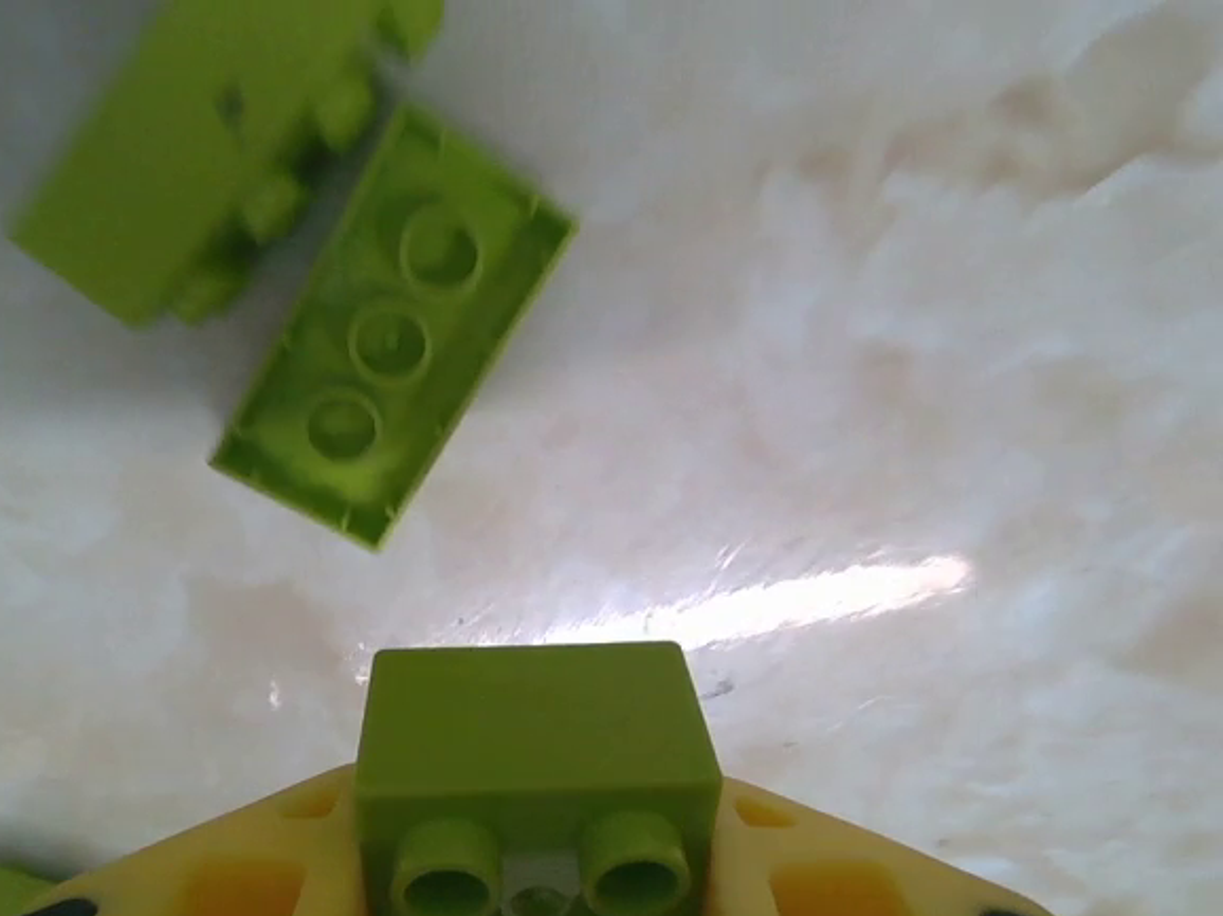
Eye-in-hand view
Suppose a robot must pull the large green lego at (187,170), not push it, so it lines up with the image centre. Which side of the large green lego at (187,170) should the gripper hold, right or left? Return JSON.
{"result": "right"}
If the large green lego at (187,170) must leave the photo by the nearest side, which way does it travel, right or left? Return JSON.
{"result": "left"}
